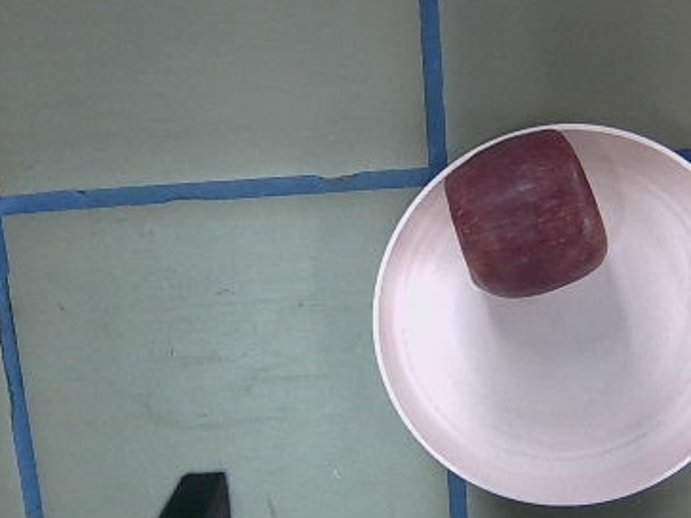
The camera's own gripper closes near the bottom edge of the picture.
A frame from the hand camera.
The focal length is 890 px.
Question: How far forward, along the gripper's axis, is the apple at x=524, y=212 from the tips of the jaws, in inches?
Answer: 9.4 inches.

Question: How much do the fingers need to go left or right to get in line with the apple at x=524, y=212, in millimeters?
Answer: 23 millimeters right.

